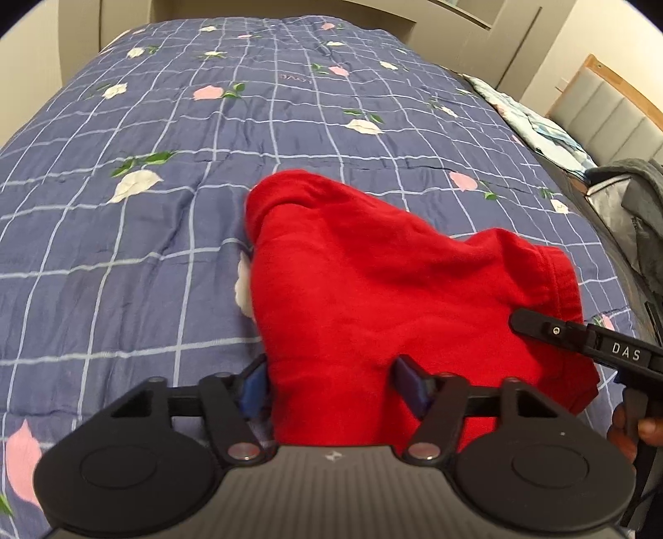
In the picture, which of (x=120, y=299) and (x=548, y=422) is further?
(x=120, y=299)

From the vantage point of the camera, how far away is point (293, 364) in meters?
0.121

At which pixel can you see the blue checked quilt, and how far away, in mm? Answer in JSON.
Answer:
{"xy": [166, 166], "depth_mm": 234}

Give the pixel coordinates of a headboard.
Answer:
[613,104]

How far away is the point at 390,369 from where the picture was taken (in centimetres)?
13.4

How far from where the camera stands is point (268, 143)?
0.294 m

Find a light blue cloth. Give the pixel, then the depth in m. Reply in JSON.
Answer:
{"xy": [539, 125], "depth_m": 0.837}

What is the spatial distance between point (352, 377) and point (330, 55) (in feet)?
2.363

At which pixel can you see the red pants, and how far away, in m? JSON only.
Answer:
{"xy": [373, 290], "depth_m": 0.174}

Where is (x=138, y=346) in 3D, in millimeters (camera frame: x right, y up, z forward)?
(-116, -35, 152)

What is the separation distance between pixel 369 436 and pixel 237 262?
13.8 cm

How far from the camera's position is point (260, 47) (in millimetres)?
507

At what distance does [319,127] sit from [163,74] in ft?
0.983

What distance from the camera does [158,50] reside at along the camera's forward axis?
418 millimetres

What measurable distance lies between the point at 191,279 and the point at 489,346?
19.4cm

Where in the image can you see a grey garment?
(638, 216)

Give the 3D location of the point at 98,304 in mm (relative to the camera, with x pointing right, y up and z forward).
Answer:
(-153, -12, 156)

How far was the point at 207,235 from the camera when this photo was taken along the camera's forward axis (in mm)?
204

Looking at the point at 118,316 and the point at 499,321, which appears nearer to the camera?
the point at 118,316

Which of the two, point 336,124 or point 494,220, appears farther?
point 336,124

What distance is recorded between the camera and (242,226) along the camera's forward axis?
216mm

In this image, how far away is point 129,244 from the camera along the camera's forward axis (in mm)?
185
